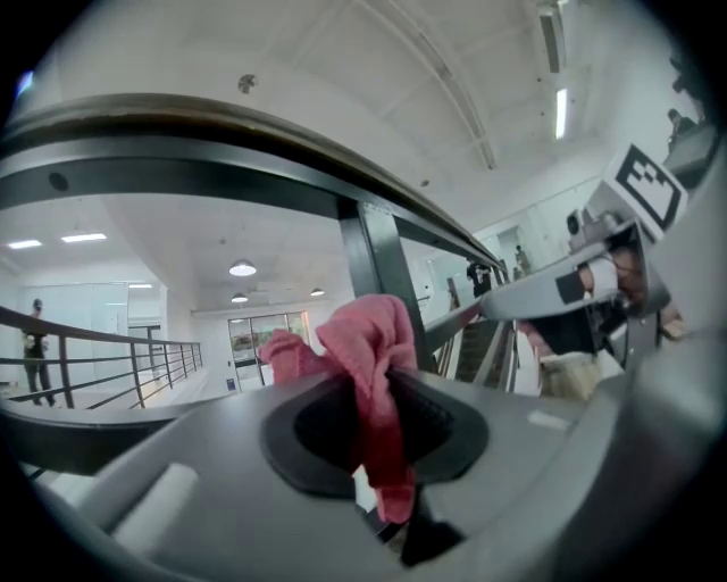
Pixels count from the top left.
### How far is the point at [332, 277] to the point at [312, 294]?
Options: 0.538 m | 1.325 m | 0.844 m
1.325 m

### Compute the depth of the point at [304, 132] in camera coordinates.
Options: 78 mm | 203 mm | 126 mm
126 mm

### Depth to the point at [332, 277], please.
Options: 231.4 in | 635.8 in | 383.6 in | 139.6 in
231.4 in

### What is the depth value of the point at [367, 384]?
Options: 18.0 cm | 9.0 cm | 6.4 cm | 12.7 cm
9.0 cm

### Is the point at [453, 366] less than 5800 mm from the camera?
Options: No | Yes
Yes

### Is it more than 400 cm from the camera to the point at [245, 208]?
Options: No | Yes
No

